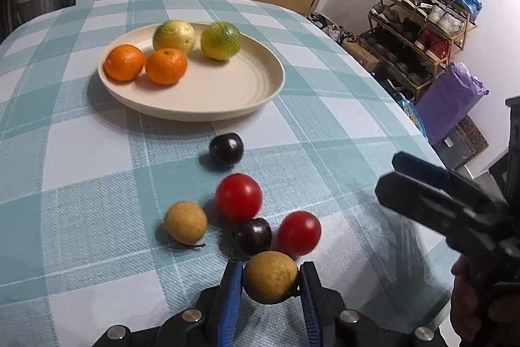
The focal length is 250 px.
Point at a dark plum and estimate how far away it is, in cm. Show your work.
Location: (251, 236)
Edges: (232, 242), (271, 235)
Span in pixels = sqrt((271 - 232)^2 + (242 - 235)^2) = 40 px
True span ≈ 2.4 cm
Depth = focal length * true span / span in pixels = 250 * 2.4 / 40 = 15.0 cm
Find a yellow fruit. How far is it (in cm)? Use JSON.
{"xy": [174, 36], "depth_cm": 20.2}
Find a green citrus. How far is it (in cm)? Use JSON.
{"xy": [220, 40], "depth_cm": 22.9}
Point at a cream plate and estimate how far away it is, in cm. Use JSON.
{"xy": [236, 86], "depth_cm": 24.6}
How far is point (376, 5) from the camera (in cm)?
125.2
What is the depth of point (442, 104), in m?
1.141
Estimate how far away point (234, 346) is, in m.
0.128
